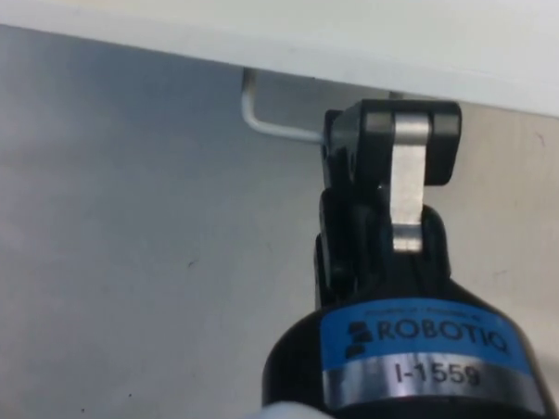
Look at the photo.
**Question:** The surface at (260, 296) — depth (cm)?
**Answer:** 57.5

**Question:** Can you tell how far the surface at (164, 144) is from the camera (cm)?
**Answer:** 54.9

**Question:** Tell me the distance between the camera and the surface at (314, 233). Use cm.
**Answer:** 55.5

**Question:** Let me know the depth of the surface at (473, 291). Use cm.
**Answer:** 55.3

